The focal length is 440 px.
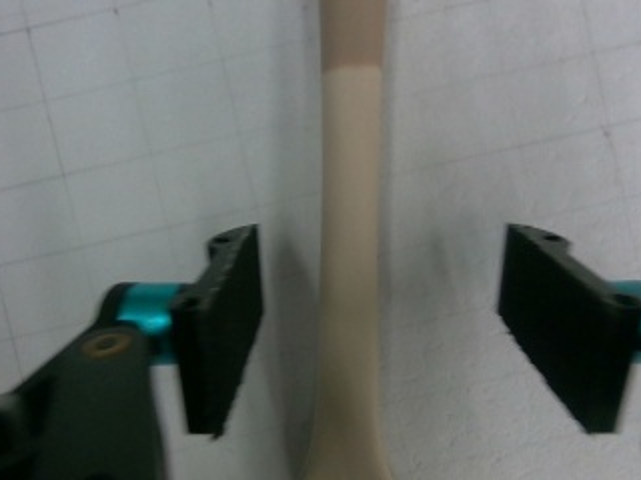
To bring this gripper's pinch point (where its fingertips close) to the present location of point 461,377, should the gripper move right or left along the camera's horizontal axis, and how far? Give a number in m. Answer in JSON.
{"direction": "right", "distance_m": 0.024}

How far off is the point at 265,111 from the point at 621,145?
9.4cm

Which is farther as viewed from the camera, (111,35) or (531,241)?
(111,35)

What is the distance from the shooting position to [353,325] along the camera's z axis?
9.0 centimetres

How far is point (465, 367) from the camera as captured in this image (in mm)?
111

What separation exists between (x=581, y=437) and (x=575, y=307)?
64 mm

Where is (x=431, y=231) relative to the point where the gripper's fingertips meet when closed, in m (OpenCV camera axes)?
(0.016, -0.009, 0.001)

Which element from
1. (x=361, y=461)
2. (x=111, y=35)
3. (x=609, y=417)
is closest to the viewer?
(x=609, y=417)

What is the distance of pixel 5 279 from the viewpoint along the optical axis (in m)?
0.118

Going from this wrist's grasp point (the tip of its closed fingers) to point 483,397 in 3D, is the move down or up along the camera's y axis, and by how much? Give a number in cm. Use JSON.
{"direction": "down", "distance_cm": 3.4}

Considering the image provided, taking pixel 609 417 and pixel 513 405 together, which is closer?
pixel 609 417

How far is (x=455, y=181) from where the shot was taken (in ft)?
0.369

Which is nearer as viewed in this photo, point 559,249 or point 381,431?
point 559,249

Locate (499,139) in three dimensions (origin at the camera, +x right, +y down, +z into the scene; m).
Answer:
(0.047, -0.026, 0.112)

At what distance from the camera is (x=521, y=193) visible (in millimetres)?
112

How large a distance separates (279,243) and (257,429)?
0.050 metres

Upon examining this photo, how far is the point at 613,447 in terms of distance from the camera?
0.361 feet

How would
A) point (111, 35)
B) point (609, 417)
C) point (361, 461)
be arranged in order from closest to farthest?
point (609, 417)
point (361, 461)
point (111, 35)

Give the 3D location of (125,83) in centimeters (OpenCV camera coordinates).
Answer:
(-5.1, -4.1, 11.4)

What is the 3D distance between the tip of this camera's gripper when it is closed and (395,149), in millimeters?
31

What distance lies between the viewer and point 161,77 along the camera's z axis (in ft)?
0.373

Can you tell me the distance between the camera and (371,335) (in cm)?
9.2

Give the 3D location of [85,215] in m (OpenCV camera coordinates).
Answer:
(-0.062, -0.007, 0.117)

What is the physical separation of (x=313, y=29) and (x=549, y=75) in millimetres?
63

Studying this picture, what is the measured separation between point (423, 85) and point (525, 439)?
0.314 ft

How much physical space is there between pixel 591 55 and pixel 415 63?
4.6cm

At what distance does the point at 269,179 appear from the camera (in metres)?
0.114
